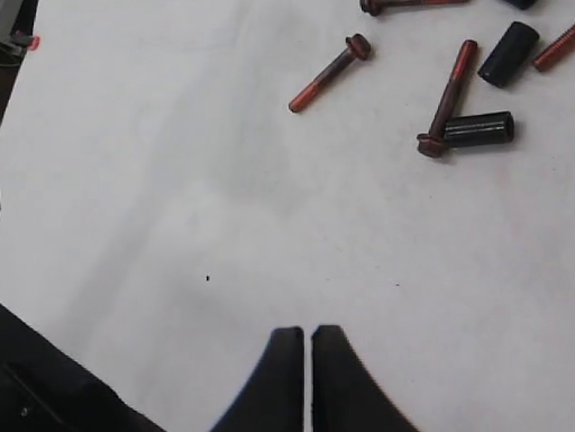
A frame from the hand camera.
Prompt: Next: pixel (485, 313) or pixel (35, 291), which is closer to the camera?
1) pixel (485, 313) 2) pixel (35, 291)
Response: 1) pixel (485, 313)

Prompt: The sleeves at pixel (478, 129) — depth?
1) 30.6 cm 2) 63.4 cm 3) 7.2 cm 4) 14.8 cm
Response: 1) 30.6 cm

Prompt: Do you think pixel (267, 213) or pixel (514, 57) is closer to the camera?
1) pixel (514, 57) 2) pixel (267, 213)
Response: 1) pixel (514, 57)

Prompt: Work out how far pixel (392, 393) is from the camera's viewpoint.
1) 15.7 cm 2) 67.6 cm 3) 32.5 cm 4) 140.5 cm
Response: 3) 32.5 cm

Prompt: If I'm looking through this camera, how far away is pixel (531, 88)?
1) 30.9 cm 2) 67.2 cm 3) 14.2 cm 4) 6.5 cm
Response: 1) 30.9 cm

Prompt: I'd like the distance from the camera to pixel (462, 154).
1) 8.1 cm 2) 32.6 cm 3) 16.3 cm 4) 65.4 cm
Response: 2) 32.6 cm

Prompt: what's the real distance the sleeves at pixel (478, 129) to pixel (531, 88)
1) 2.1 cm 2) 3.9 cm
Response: 2) 3.9 cm

